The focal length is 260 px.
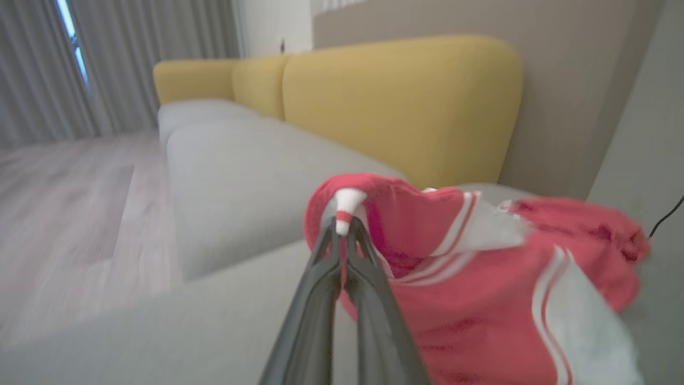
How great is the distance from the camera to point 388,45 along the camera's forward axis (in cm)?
79.8

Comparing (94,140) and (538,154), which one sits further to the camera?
(94,140)

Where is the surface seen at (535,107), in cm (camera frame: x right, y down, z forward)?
(54.9, -27.6, 72.8)

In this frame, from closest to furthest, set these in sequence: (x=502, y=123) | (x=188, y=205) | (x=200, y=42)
1. (x=188, y=205)
2. (x=502, y=123)
3. (x=200, y=42)

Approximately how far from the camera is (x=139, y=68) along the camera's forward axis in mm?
2617

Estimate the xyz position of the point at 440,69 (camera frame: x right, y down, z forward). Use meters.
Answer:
(0.235, -0.325, 0.624)

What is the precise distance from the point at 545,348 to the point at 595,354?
0.045 metres

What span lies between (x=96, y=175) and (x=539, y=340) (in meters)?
2.294

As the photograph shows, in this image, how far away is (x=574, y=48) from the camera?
0.621 meters

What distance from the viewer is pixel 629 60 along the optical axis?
584mm

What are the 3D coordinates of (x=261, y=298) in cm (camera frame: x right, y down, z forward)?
(-8.7, 10.1, 27.9)

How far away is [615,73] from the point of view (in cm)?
57.8

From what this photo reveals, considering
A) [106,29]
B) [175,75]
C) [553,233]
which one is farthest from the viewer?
[106,29]

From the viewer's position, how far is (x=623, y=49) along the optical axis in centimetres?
55.2

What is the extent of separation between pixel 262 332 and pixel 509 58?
80.3 centimetres

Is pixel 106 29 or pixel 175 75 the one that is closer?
pixel 175 75

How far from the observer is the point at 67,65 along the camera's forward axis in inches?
90.63

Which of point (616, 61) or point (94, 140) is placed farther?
point (94, 140)

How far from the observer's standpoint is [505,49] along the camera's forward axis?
64.4 centimetres

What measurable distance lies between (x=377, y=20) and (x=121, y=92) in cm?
286.9

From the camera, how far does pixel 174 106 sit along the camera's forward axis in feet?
6.075

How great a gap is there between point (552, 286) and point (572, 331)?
0.033m

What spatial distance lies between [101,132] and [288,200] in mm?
3274
